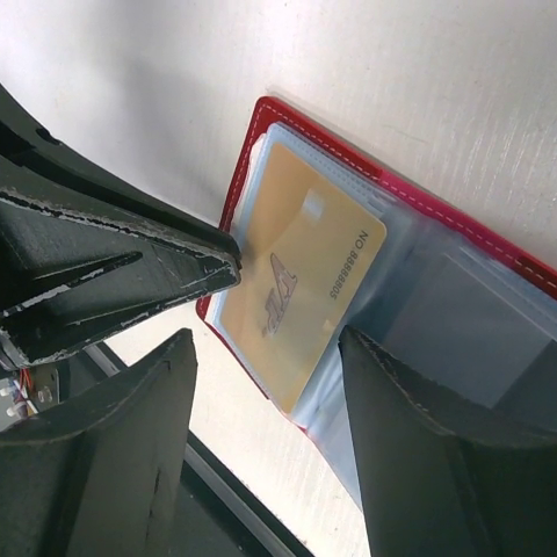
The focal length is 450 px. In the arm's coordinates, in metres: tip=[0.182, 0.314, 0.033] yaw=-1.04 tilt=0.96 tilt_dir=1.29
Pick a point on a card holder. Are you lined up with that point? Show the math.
Card holder: pixel (477, 316)
Going straight down, the gripper lands at: (306, 324)
Offset right in the picture ≈ 0.058 m
Offset up in the picture ≈ 0.016 m
Picture right, in the arm's axes = (cos(yaw), sin(yaw)) = (cos(-1.04), sin(-1.04)) = (0.506, -0.862)
Picture up, in the arm's axes = (-sin(yaw), cos(yaw)) = (0.862, 0.506)
Move = offset right × picture right + offset up × picture up = 0.058 × (0.506, -0.862) + 0.016 × (0.862, 0.506) = (0.043, -0.042) m
New position = tip + move = (0.182, 0.314) + (0.043, -0.042) = (0.225, 0.272) m
Distance to move = √(0.043² + (-0.042)²) = 0.060 m
Lined up (within 0.02 m)? 0.060 ≥ 0.02, so no
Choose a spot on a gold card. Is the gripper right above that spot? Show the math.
Gold card: pixel (312, 243)
Going straight down, the gripper lands at: (306, 324)
Offset right in the picture ≈ 0.002 m
Offset up in the picture ≈ 0.029 m
Picture right, in the arm's axes = (cos(yaw), sin(yaw)) = (cos(-1.04), sin(-1.04)) = (0.506, -0.862)
Picture up, in the arm's axes = (-sin(yaw), cos(yaw)) = (0.862, 0.506)
Move = offset right × picture right + offset up × picture up = 0.002 × (0.506, -0.862) + 0.029 × (0.862, 0.506) = (0.026, 0.013) m
New position = tip + move = (0.182, 0.314) + (0.026, 0.013) = (0.208, 0.327) m
Distance to move = √(0.026² + 0.013²) = 0.029 m
Lined up (within 0.02 m)? 0.029 ≥ 0.02, so no
